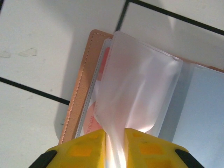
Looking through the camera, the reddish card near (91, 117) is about 10.7 cm away.
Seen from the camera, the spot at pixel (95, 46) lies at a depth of 11.2 cm.
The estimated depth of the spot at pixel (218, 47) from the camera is 11.7 cm.
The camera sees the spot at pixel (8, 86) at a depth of 11.8 cm.
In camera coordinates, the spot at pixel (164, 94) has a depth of 10.6 cm.
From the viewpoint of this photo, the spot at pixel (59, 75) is 11.8 cm away.
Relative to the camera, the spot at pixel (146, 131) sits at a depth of 11.0 cm.
